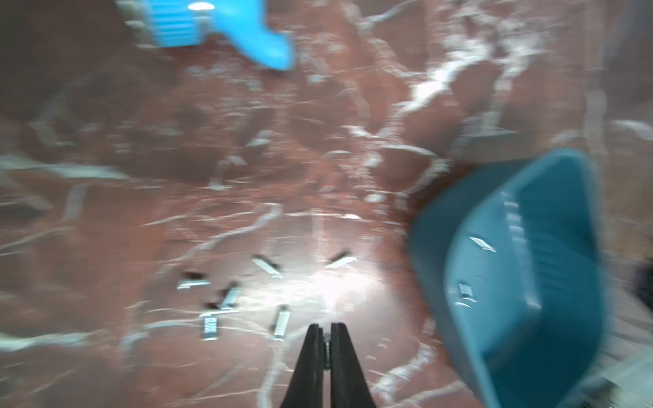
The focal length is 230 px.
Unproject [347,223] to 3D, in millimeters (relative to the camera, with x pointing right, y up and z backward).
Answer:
(18, -16, -200)

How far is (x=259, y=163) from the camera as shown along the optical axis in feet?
0.559

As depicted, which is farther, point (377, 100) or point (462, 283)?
point (462, 283)

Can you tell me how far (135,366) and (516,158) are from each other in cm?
39.3

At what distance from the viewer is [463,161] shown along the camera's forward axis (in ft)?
0.761

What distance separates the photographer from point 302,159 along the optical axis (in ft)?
0.590

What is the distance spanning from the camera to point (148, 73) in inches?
5.59

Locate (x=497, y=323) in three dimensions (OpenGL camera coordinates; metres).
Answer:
(0.209, -0.137, -0.279)

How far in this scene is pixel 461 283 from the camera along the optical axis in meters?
0.249

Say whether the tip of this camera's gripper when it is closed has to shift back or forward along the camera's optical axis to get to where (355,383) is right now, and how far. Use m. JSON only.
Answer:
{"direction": "back", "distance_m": 0.032}

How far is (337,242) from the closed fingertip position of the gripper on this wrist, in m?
0.106

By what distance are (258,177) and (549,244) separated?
0.306 meters

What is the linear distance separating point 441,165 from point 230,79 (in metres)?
0.196

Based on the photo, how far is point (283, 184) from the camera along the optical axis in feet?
0.583

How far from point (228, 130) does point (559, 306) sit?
1.300 feet

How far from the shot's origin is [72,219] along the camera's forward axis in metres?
0.140

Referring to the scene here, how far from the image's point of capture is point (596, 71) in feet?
0.915

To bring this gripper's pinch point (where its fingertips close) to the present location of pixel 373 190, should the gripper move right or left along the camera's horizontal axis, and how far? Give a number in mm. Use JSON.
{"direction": "right", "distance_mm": 42}

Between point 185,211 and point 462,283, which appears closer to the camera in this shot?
point 185,211

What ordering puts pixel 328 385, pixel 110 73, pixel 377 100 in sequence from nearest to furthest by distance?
1. pixel 110 73
2. pixel 377 100
3. pixel 328 385

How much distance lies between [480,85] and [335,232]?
0.198 m

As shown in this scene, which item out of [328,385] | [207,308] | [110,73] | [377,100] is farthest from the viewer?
[328,385]

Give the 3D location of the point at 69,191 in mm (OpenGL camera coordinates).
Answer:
(-155, 7, -138)

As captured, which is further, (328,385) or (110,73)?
(328,385)

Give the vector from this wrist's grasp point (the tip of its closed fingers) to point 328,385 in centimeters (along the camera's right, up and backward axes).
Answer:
(0.2, -11.0, -12.1)

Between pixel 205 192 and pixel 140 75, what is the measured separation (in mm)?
76

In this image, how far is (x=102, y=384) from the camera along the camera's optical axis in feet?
0.515
